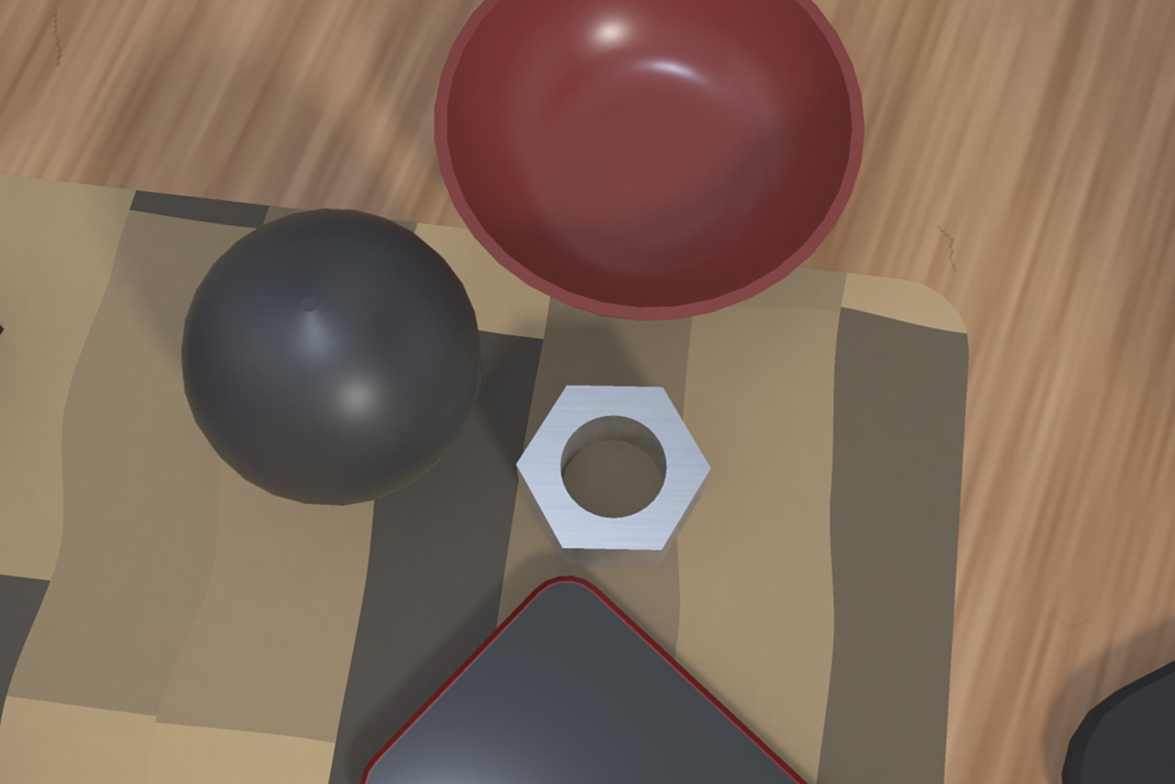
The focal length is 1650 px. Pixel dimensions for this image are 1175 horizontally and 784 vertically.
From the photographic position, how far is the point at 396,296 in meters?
0.344

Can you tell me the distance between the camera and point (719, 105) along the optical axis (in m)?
0.422

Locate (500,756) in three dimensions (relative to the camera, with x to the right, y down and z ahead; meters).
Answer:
(-0.019, 0.082, 0.368)

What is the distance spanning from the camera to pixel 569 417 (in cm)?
37.9

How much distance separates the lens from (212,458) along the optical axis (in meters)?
0.398

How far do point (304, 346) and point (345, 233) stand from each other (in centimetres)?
2.9

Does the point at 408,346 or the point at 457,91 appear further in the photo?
the point at 457,91

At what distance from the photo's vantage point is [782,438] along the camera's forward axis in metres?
0.399

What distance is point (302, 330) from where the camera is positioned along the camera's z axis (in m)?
0.337

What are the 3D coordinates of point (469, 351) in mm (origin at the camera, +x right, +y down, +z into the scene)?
(-26, -9, 359)

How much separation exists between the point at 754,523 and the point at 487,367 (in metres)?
0.075

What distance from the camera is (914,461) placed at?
39.7 cm

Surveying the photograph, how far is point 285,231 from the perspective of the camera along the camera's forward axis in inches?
13.84

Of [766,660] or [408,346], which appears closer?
[408,346]

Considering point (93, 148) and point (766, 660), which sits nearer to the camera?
point (766, 660)

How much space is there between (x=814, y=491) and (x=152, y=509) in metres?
0.159

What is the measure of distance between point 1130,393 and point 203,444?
8.91 inches
